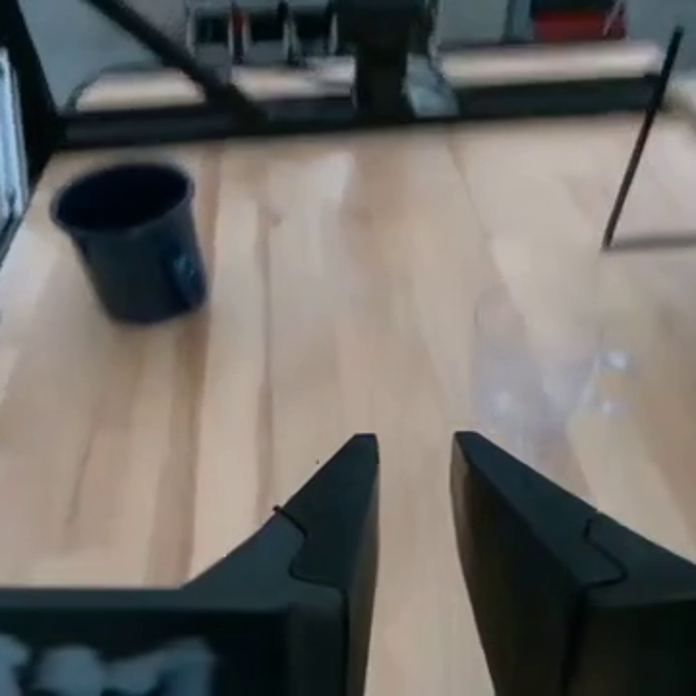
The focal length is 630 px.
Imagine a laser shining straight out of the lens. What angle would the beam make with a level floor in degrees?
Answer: 47
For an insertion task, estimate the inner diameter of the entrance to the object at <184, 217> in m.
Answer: 0.09
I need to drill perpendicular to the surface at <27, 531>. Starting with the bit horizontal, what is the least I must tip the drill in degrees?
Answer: 90
